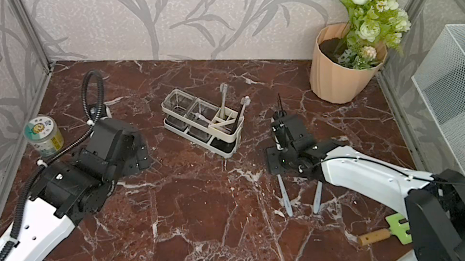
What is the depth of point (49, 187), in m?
0.488
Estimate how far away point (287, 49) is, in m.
1.240
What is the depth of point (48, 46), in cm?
121.2
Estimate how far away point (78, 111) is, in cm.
111.4
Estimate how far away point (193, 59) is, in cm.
125.3
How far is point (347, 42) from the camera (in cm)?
103.8
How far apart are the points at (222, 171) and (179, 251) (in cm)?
23.8
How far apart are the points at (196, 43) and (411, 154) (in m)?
0.736
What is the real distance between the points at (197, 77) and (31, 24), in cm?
55.6
